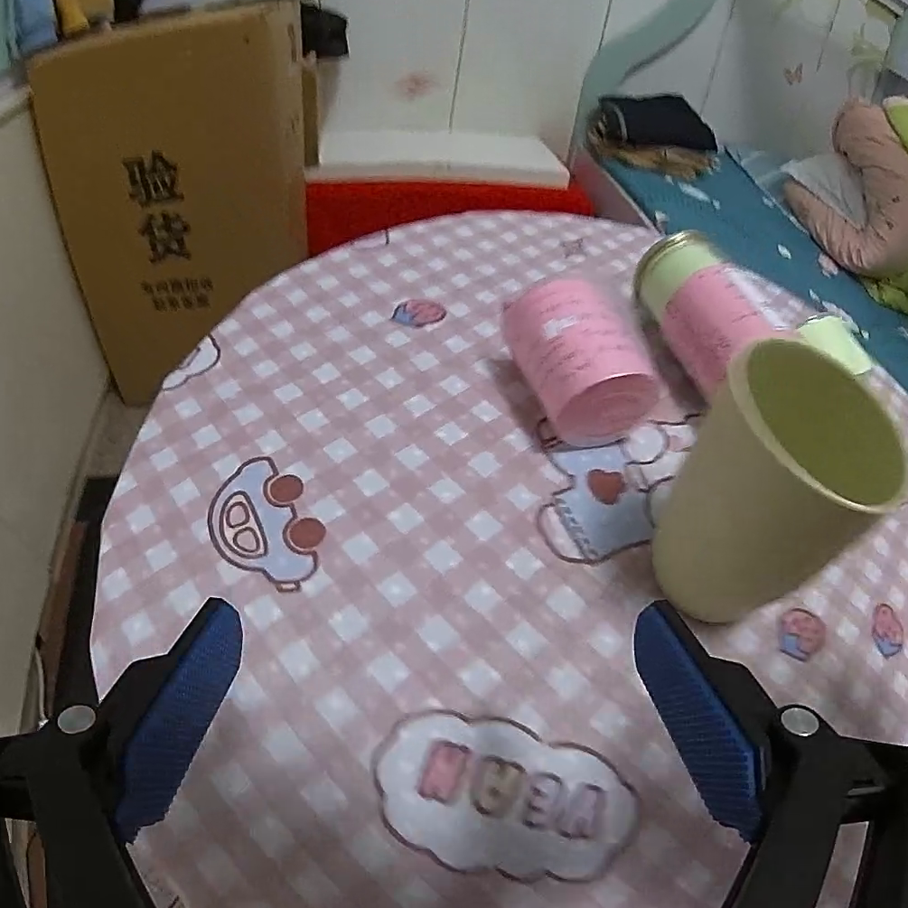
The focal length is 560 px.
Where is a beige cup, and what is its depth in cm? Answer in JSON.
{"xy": [776, 472], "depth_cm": 14.0}
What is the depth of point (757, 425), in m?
0.15
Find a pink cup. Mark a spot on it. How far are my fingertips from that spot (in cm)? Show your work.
Where the fingertips would meet: at (438, 601), depth ~ 13.1 cm
Pink cup: at (585, 361), depth ~ 23.7 cm
Ahead = object depth - fingertip depth = 23.7 - 13.1 = 10.6 cm
Right of the fingertips ~ 6.5 cm
Down from the fingertips ~ -7.7 cm
Straight-line distance = sqrt(ahead**2 + right**2 + down**2) = sqrt(10.6**2 + 6.5**2 + (-7.7)**2) = 14.6 cm
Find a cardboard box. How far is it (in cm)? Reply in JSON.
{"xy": [168, 125], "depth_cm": 70.2}
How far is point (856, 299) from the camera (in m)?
1.03
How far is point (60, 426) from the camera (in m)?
0.89
